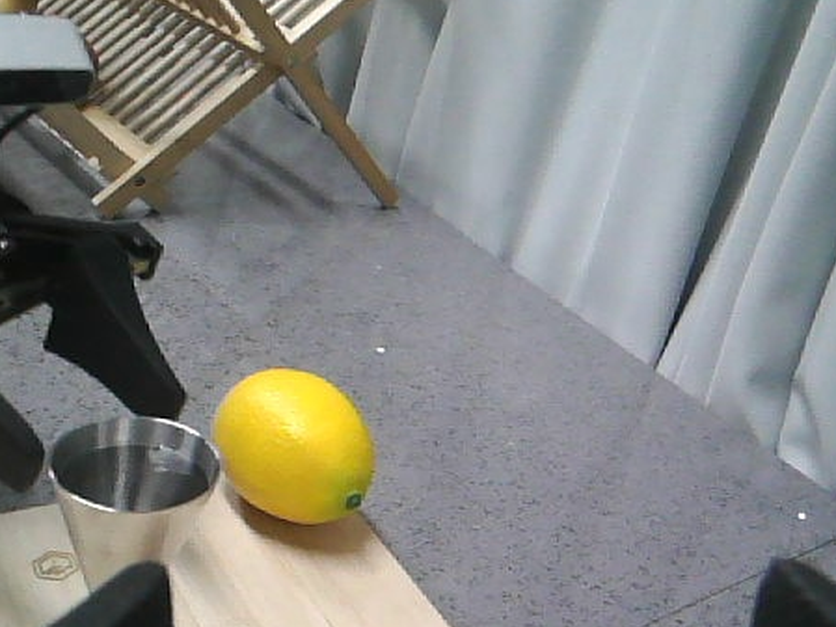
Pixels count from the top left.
**If a box is put right beside the lemon on its left-hand side in the picture, is it horizontally closer to the cup than the lemon is?
A: no
B: yes**
B

**If the lemon tows the cup behind it, which way is the pair heading in the image, left or right?
A: left
B: right**
B

**Would a student be correct in claiming the camera is closer to the lemon than to the cup?
A: yes
B: no**
B

**If the true camera distance of the lemon were mistakenly recorded as the distance of the cup, would the recorded value for the cup be too high or too low?
A: too high
B: too low**
A

